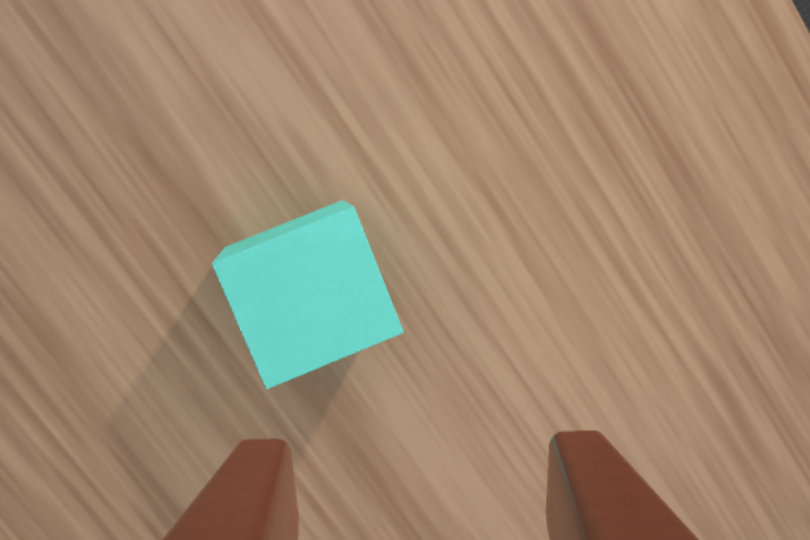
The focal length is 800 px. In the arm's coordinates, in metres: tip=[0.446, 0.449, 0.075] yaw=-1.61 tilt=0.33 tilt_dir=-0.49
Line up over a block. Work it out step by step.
Block: at (306, 293)
Spot straight below the gripper: (344, 303)
Error right in the image ~ -0.012 m
Error up in the image ~ 0.004 m
Image right, in the arm's axes = (cos(yaw), sin(yaw)) = (cos(-1.61), sin(-1.61)) = (-0.039, -0.999)
Image up, in the arm's axes = (-sin(yaw), cos(yaw)) = (0.999, -0.039)
Move = error right * image right + error up * image up = -0.012 * (-0.039, -0.999) + 0.004 * (0.999, -0.039) = (0.004, 0.012) m
Target = tip + move = (0.446, 0.449) + (0.004, 0.012) = (0.450, 0.461) m
Distance to move = sqrt(0.004**2 + 0.012**2) = 0.013 m
Lined up already (within 0.02 m)? 0.013 < 0.02, so yes
